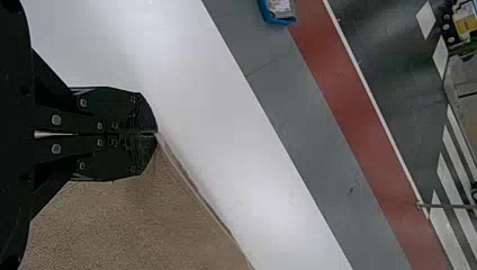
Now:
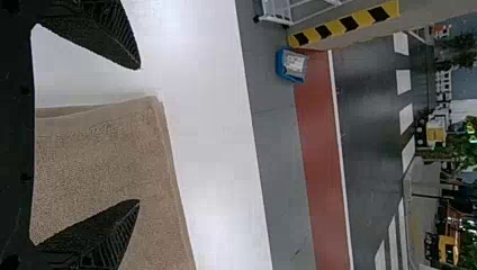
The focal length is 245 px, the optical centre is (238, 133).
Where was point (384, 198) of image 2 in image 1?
[428, 112]
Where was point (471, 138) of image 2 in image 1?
out of view
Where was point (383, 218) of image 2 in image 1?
[433, 132]
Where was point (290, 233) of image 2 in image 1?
[338, 175]
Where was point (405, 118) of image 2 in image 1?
[425, 21]
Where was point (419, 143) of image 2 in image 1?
[450, 41]
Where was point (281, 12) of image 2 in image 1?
out of view
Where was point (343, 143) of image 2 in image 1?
[363, 70]
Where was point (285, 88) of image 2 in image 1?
[279, 33]
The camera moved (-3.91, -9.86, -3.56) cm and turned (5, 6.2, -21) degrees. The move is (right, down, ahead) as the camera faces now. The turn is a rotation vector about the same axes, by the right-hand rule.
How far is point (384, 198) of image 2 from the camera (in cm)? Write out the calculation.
In image 1: (428, 112)
Lens distortion: small
Without the rotation = (428, 112) rotated by (-5, -6.2, 21) degrees = (382, 194)
Disparity in y = 194 - 198 = -4 px, too small to triangulate
Estimated depth ~ 438.7 cm
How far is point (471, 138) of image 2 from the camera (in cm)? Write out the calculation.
In image 1: out of view, so can't triangulate
Estimated depth ~ 689.9 cm
